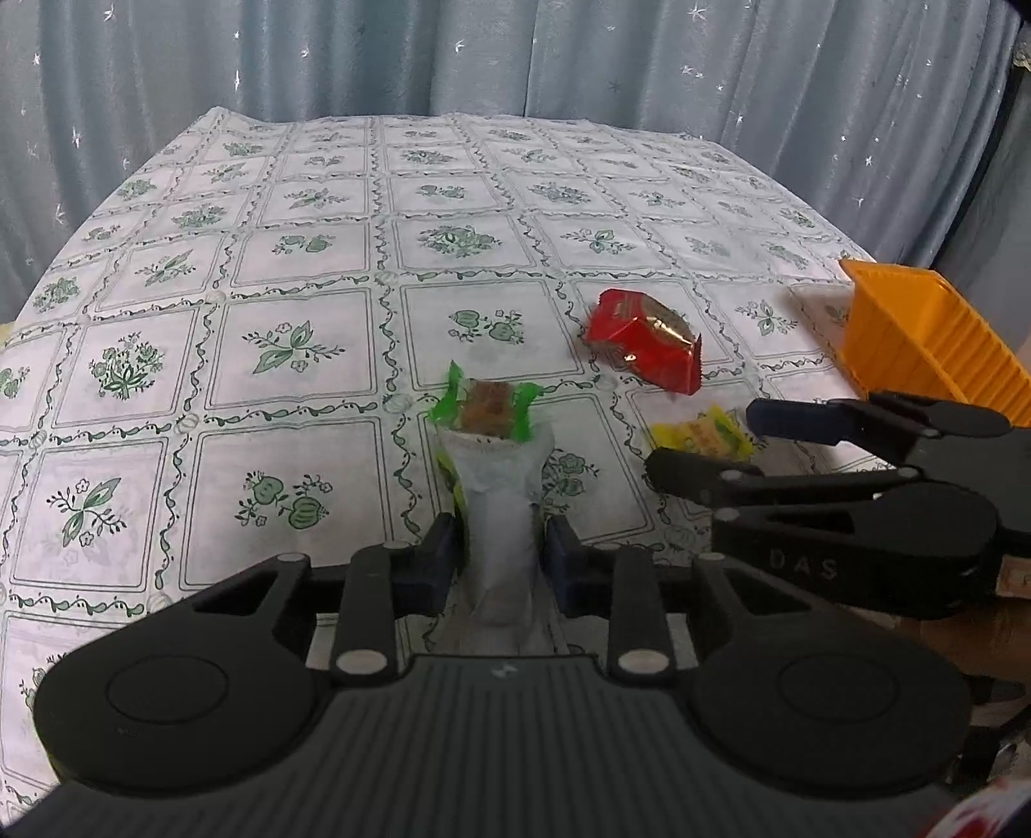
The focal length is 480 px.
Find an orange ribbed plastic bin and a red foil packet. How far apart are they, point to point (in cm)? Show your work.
Orange ribbed plastic bin: at (896, 298), depth ≈ 28.2 cm
Red foil packet: at (660, 347), depth ≈ 22.6 cm
Difference across the image ≈ 24.4 cm
Depth difference = 28.2 - 22.6 = 5.6 cm
Total distance = √(difference across the image² + depth difference²) = √(24.4² + 5.6²) = 25.0 cm
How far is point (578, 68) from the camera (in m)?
0.581
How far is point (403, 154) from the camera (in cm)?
41.2
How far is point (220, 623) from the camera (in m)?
0.062
